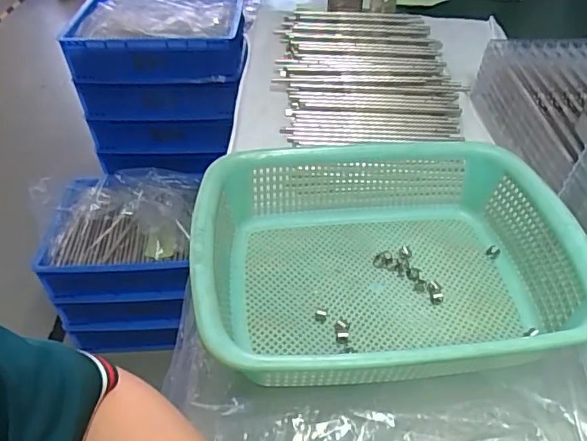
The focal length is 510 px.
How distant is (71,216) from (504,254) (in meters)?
0.948

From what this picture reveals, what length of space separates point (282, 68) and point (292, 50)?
6.8 centimetres

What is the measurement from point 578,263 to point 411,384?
0.509 feet

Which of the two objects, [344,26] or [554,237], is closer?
[554,237]

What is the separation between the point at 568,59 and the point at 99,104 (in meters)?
1.024

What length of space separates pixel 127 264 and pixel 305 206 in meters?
0.663

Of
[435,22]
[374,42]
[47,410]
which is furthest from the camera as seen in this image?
[435,22]

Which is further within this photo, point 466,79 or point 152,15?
point 152,15

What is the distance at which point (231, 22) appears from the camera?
120.5 centimetres

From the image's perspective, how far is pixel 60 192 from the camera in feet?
3.637

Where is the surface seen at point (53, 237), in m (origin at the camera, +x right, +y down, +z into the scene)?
(-0.510, 0.034, 1.090)

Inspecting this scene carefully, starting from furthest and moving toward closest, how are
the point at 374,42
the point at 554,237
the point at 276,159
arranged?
the point at 374,42 > the point at 276,159 > the point at 554,237

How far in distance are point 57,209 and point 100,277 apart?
0.578ft

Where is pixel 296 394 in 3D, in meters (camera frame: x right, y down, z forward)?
(0.002, 0.127, 0.380)

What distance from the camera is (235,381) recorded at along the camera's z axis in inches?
15.12

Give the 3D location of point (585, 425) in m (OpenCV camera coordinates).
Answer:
(0.207, 0.144, 0.362)

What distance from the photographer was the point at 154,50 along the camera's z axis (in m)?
1.155

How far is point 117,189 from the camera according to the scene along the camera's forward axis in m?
1.175

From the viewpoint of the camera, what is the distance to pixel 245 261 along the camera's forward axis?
1.537 ft

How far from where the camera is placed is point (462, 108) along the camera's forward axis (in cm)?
66.8

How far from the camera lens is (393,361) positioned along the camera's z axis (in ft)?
1.052

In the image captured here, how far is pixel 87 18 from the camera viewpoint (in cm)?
124.2

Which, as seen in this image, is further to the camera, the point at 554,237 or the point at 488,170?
the point at 488,170
